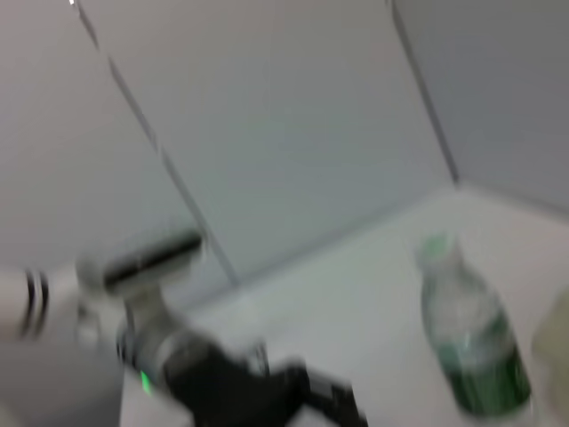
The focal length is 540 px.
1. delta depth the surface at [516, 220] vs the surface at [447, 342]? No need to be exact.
37 centimeters
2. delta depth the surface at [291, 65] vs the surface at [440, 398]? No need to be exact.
31 centimeters
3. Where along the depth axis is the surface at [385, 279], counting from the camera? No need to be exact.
76 centimeters
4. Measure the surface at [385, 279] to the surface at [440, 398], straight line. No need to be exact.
26 centimeters
